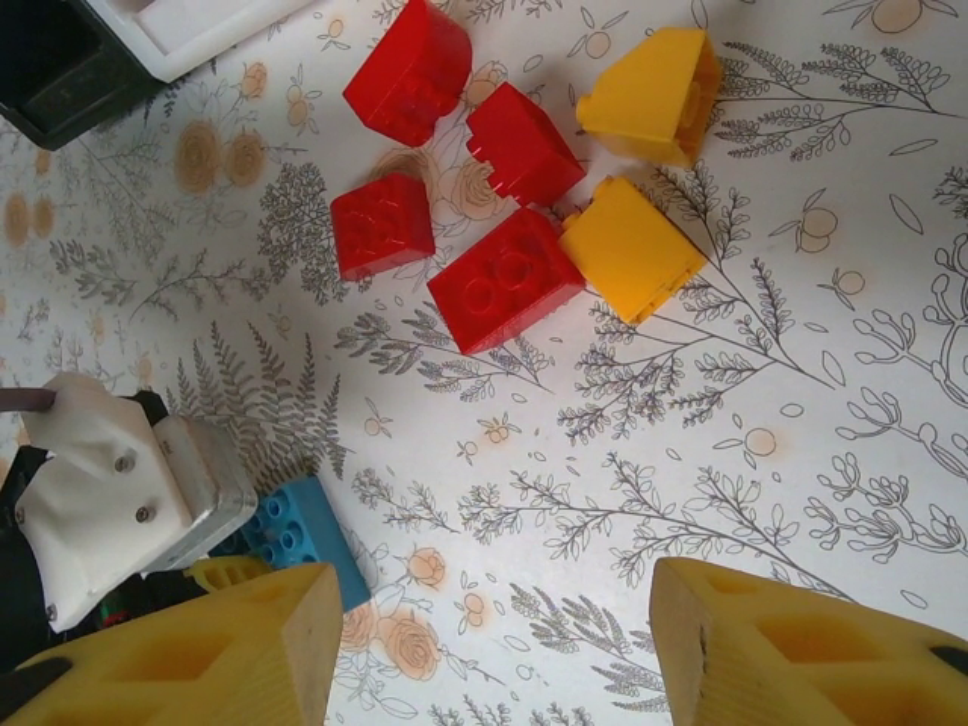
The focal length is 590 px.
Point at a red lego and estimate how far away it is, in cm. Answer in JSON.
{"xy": [516, 276], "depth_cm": 20.3}
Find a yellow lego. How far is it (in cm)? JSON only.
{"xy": [646, 109], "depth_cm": 17.1}
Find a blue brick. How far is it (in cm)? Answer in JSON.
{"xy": [294, 528], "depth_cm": 26.8}
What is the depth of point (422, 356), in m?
0.252
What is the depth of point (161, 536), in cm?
18.8
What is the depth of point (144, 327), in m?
0.354
